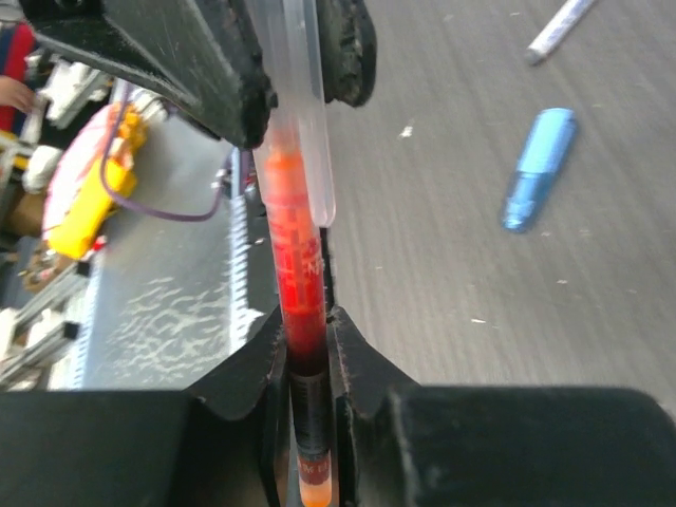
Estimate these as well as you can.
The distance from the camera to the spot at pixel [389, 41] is 48 cm.
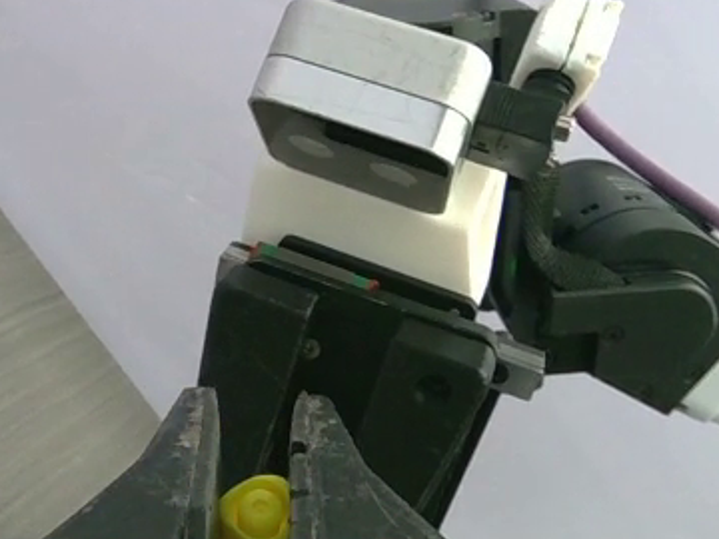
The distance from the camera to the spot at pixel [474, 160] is 18 cm.
